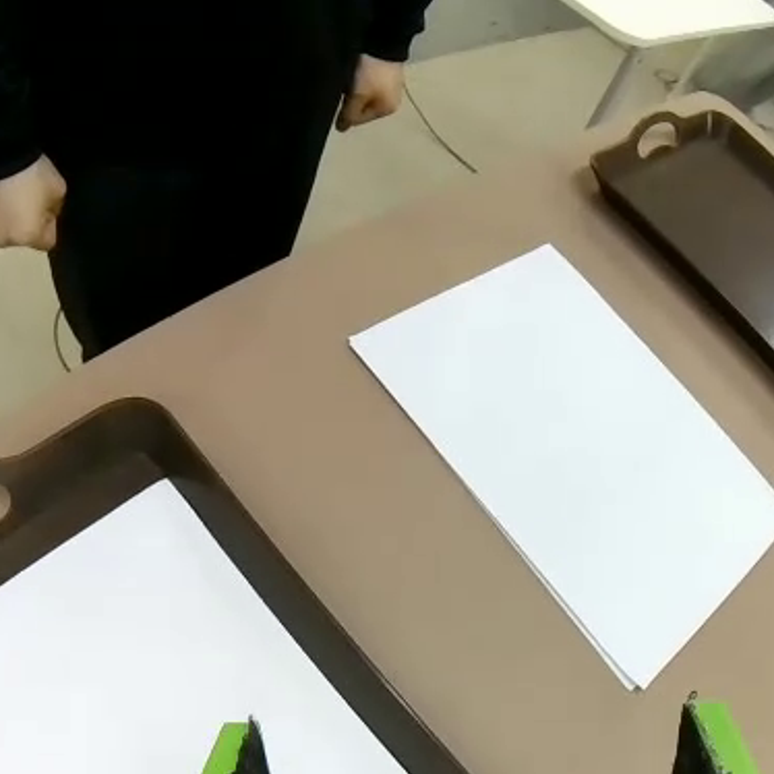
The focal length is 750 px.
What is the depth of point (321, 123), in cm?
68.2
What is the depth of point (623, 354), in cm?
56.1
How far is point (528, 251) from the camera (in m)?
0.579
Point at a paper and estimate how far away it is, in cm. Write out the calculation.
Location: (626, 497)
Opposite edges: (457, 288), (716, 608)
Apparent span = √((716 - 457)² + (608 - 288)²) = 412 px
Real span ≈ 29.7 cm
Depth = focal length × real span / apparent span = 750 × 29.7 / 412 = 54.1 cm
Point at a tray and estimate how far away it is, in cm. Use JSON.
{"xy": [768, 255], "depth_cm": 67.6}
